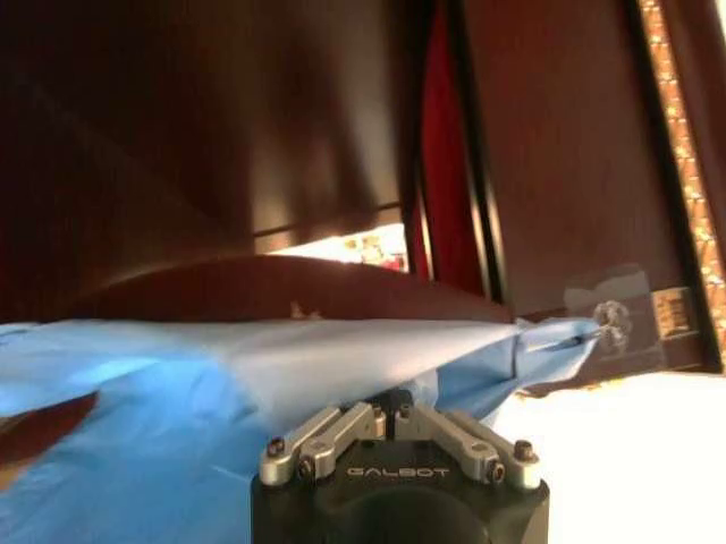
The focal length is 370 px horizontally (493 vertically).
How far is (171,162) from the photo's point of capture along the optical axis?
0.79 metres

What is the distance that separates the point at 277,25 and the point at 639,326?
52.7 cm

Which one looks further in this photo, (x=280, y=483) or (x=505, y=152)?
(x=505, y=152)

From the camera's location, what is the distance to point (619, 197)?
27.8cm

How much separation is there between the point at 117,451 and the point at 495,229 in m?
0.29

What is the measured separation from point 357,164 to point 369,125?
16.5cm

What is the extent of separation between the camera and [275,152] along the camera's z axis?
84.9 cm

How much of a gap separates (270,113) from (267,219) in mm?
522

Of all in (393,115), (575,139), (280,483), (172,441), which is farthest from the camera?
(393,115)

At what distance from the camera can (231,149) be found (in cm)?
79.2

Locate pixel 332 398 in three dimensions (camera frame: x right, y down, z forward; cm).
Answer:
(-2.0, 5.2, 20.9)

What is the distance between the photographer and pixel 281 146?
0.83 metres

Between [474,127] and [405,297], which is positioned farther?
[474,127]

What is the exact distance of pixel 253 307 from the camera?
0.27 m

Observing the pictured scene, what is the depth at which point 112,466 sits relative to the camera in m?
0.25

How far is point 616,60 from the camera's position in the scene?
0.29 metres

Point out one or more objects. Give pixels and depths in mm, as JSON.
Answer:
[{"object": "bag", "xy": [340, 362], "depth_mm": 208}]

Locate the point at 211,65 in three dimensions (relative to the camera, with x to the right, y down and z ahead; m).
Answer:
(-0.244, -0.249, 0.576)
